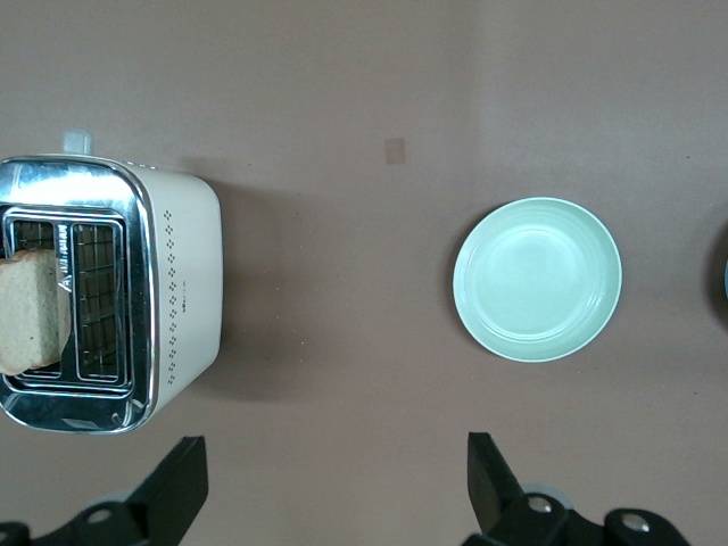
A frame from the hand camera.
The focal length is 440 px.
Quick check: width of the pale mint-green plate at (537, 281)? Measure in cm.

19.7

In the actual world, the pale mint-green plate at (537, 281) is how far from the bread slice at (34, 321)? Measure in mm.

520

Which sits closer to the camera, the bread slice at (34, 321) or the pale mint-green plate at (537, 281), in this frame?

bread slice

